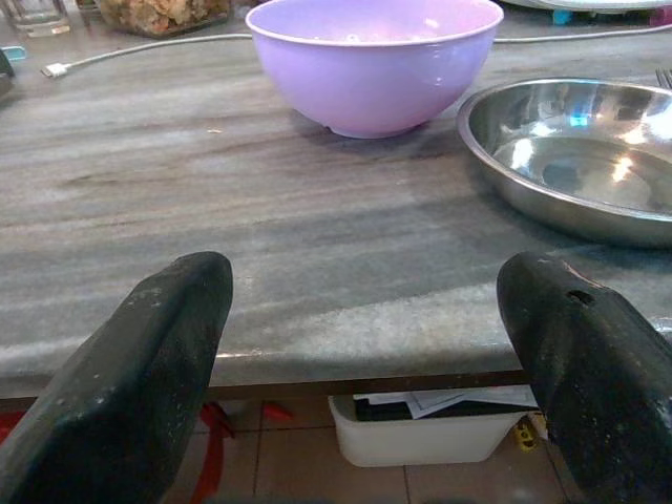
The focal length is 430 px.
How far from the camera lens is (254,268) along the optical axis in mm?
175

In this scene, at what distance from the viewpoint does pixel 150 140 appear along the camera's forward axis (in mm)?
266

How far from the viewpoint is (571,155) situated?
0.218 meters

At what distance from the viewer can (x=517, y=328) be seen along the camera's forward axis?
92mm

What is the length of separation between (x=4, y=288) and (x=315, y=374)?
0.133m

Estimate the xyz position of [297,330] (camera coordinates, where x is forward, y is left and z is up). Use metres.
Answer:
(0.151, 0.015, -0.029)

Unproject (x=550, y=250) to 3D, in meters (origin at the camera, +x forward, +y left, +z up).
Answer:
(0.174, -0.086, -0.001)

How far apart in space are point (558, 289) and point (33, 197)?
0.249 meters

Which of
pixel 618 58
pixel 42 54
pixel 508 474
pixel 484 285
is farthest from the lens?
pixel 508 474

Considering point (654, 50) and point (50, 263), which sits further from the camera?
point (654, 50)

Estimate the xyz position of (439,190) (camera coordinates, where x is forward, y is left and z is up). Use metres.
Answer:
(0.209, -0.049, 0.028)

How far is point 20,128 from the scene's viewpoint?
287 mm

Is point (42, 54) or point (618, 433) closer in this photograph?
point (618, 433)

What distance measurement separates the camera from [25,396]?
0.477 feet

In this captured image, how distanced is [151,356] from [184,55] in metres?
0.405

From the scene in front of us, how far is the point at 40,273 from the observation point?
0.586ft

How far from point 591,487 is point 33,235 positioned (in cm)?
22.9

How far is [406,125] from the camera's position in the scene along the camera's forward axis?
23.8cm

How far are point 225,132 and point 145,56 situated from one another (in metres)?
0.203

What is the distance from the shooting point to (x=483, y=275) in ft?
0.542

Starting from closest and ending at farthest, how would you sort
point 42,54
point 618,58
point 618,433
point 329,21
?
point 618,433 < point 329,21 < point 618,58 < point 42,54

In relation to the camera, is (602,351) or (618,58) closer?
(602,351)

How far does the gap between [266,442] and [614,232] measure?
81.4 cm
